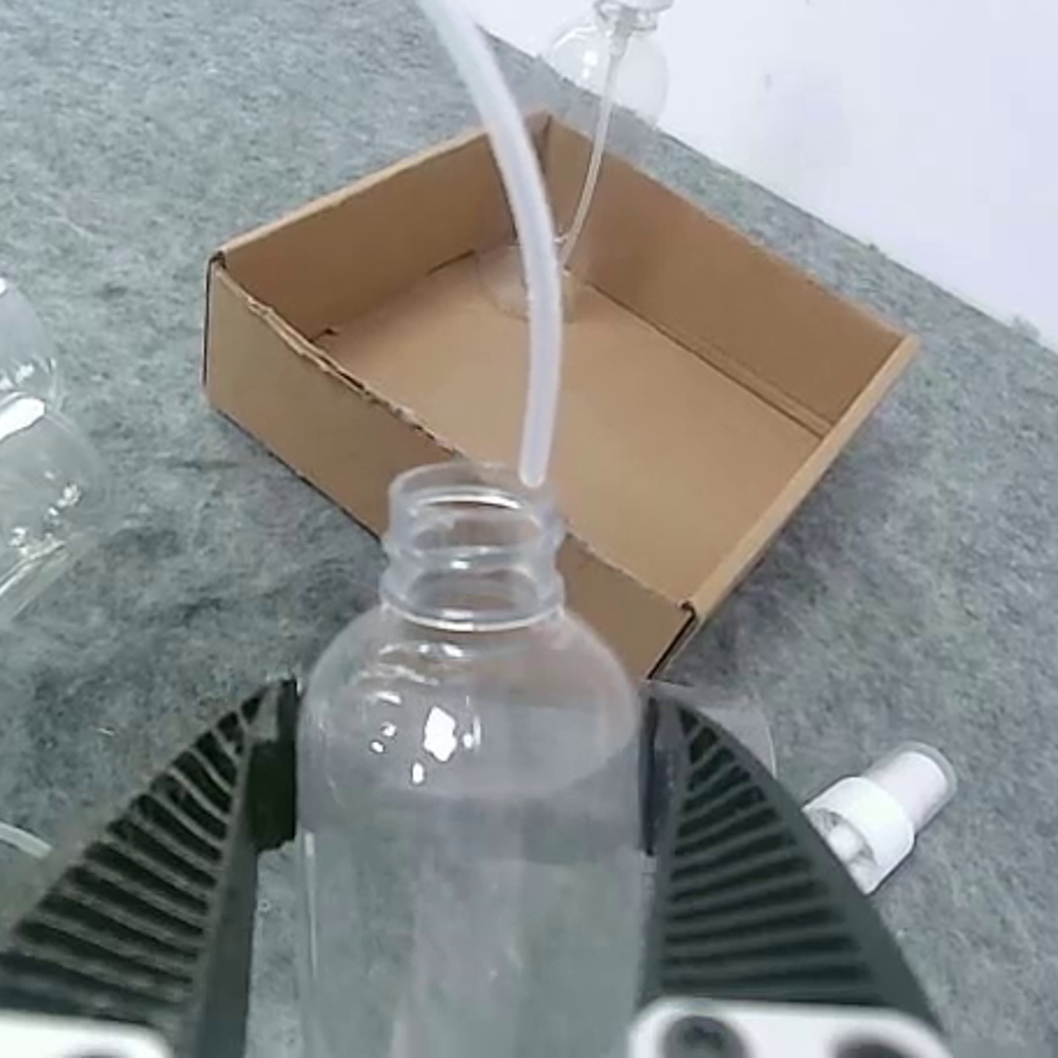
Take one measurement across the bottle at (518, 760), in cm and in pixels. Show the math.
True span ≈ 4.0 cm
Edge pixels: (297, 763), (638, 759)
Apparent span = √((638 − 297)² + (763 − 759)²) = 341 px
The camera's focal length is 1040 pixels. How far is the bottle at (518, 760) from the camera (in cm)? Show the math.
Distance = focal length × true span / apparent span = 1040 × 4.0 / 341 = 12.2 cm
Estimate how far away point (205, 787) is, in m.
0.107
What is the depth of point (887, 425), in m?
0.389
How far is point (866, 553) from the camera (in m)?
0.342
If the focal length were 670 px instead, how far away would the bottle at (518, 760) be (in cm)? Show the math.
Distance = focal length × true span / apparent span = 670 × 4.0 / 341 = 7.9 cm
